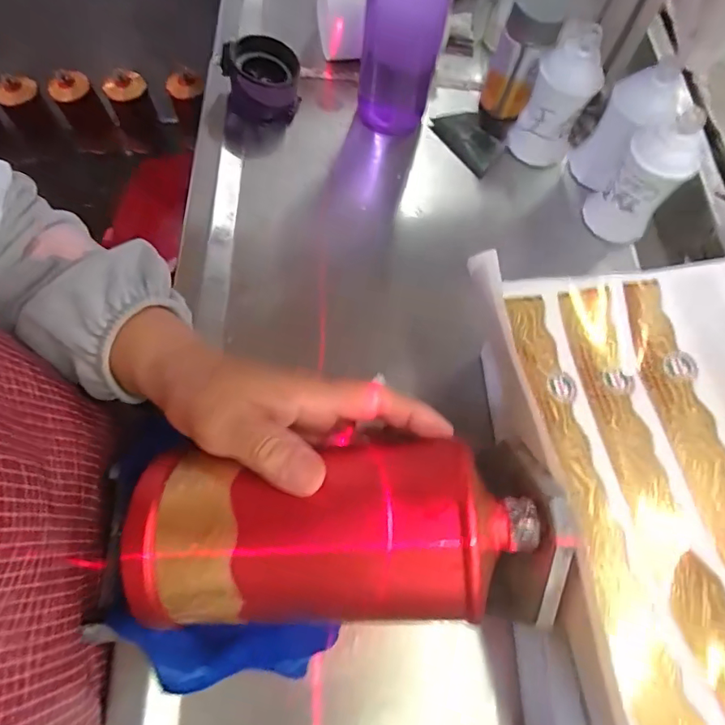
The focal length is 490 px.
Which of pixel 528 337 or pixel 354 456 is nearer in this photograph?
pixel 354 456

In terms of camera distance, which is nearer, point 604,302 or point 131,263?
point 131,263

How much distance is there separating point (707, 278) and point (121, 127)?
1.279 meters

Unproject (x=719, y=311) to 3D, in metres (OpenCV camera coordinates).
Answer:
(0.265, -0.038, 0.363)

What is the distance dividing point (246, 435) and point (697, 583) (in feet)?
0.945

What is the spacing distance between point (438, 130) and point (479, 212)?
96mm

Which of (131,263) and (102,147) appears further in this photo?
(102,147)

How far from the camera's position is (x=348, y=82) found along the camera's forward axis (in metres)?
0.530

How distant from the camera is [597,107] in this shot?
510mm

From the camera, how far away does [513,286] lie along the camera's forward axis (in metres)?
0.360

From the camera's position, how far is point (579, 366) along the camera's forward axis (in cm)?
35.3

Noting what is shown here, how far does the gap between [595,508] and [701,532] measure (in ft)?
0.229

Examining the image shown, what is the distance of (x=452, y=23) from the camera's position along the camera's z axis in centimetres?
54.9

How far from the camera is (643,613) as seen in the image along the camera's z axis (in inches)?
11.48

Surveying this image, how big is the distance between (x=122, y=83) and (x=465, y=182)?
962 millimetres

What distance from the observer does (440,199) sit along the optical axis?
527 millimetres

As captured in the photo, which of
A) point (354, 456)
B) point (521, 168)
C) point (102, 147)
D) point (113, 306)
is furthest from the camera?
point (102, 147)

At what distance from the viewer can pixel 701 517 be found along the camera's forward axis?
318mm

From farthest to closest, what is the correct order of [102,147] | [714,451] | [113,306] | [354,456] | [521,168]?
[102,147] → [521,168] → [714,451] → [113,306] → [354,456]

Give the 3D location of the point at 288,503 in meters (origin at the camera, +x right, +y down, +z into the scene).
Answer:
(-0.035, 0.066, 0.230)

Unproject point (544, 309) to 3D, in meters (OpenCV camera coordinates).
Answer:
(0.133, -0.039, 0.360)

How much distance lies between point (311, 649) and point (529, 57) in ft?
1.690

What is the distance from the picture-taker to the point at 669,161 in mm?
395
